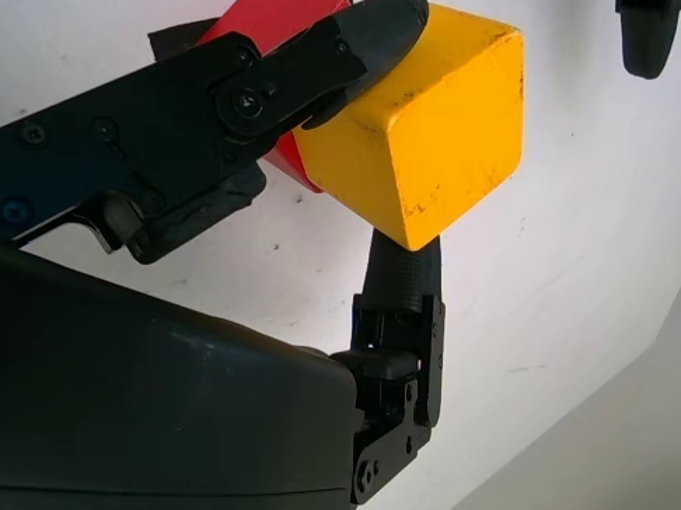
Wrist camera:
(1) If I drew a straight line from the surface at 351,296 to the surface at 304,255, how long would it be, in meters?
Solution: It comes to 0.051 meters.
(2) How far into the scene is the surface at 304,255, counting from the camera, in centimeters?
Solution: Estimated at 27.5 centimeters.
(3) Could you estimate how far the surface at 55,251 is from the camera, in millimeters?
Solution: The surface at 55,251 sits about 183 millimeters away.
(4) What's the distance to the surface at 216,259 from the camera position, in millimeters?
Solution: Depth: 241 millimeters.
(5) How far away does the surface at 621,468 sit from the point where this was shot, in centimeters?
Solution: The depth is 80.7 centimeters.
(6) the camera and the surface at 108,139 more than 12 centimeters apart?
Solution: no
